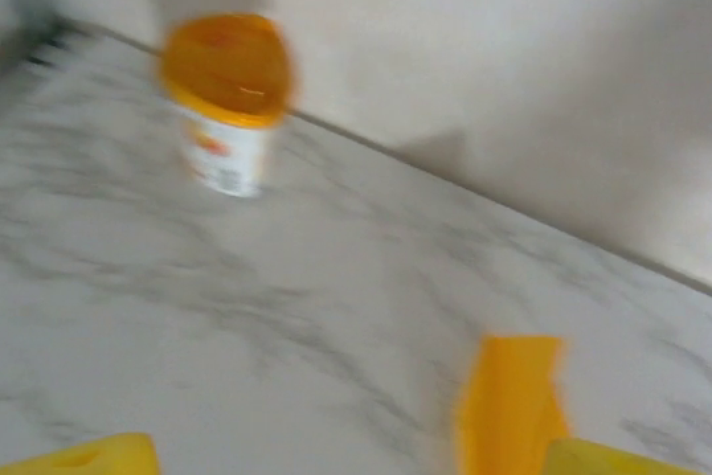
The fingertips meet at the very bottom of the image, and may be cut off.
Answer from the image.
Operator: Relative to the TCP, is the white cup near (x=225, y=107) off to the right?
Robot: Nope
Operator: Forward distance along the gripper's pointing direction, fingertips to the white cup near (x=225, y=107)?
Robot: 0.28 metres
